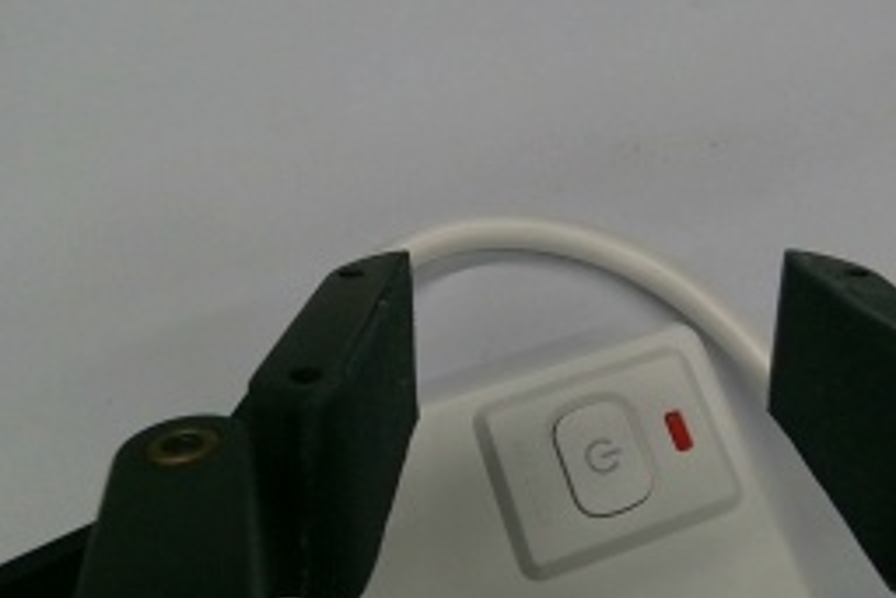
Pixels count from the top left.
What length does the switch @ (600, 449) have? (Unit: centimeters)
1.8 cm
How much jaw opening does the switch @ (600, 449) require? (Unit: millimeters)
12 mm
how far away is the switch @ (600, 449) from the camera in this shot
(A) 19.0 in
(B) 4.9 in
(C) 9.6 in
B
